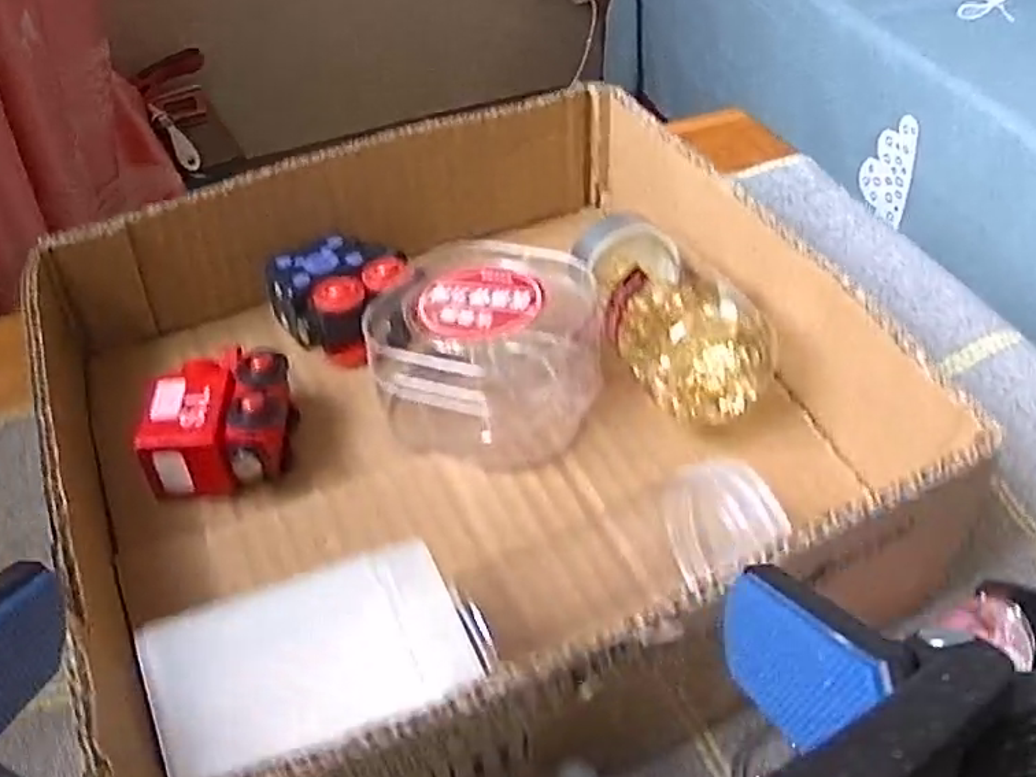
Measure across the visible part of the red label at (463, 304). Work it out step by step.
Physical size: about 4.4 cm
Edges: (415, 304), (544, 304)
Size in pixels = 544 - 415 = 129 px
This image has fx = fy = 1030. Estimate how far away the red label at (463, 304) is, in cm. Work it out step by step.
Distance from the camera = focal length * physical size / size in pixels = 1030 * 4.4 / 129 = 35.1 cm
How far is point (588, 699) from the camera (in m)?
0.23
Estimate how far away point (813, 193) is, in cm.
47.8
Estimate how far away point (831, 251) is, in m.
0.44
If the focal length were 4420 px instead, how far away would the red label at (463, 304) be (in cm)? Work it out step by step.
Distance from the camera = focal length * physical size / size in pixels = 4420 * 4.4 / 129 = 150.8 cm
